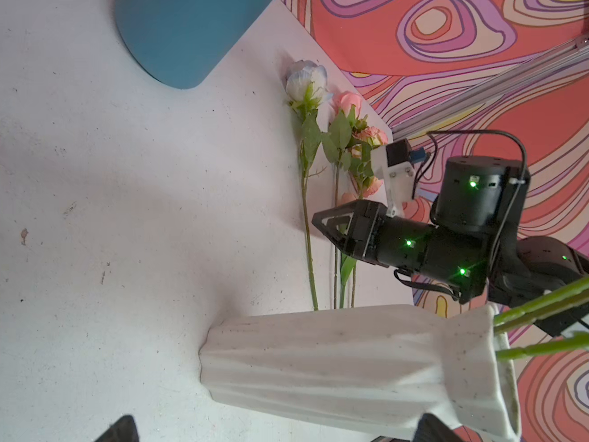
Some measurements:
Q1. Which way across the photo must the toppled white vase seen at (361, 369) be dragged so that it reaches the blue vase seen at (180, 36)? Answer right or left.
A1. left

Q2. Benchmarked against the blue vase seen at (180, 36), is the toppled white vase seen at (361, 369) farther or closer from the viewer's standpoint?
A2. closer

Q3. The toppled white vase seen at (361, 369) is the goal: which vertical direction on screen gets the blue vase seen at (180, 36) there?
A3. down

